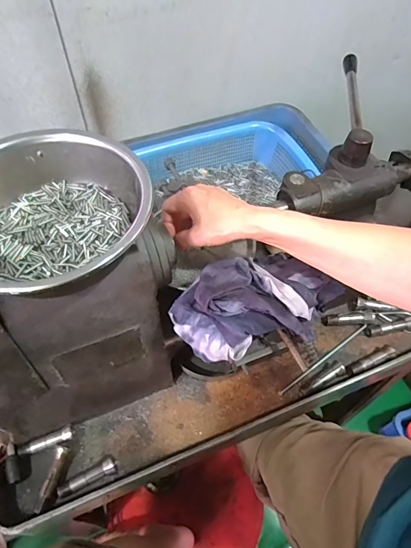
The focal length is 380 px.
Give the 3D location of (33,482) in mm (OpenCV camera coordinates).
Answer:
(-228, 276, 503)

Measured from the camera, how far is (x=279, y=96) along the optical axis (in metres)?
0.83

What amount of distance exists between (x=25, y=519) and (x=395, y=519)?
0.42 meters

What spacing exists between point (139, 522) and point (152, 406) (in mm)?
343

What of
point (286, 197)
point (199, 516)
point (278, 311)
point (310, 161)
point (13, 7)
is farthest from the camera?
point (199, 516)

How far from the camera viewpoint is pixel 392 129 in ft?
3.59

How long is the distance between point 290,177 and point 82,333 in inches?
11.85

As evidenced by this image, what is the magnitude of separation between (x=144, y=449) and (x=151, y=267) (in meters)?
0.29

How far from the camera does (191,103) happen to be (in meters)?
0.79

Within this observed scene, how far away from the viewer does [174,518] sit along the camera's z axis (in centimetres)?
75.9

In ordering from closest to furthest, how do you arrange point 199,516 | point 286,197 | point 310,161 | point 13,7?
point 286,197
point 13,7
point 310,161
point 199,516

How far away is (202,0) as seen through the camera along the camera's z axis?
63.5cm

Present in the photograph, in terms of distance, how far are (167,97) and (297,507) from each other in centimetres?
73.2

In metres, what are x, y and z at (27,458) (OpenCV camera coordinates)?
(-0.239, 0.248, 0.510)

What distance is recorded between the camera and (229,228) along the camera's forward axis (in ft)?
1.27

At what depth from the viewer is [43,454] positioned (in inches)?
20.57

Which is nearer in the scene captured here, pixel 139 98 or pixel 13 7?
pixel 13 7

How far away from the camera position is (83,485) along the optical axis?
19.06 inches

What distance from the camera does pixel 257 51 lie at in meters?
0.74

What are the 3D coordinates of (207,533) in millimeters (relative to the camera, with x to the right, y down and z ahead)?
(3, 506, 739)

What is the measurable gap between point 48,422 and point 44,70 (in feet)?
1.85

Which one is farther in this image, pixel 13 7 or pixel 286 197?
pixel 13 7

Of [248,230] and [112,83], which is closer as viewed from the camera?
[248,230]
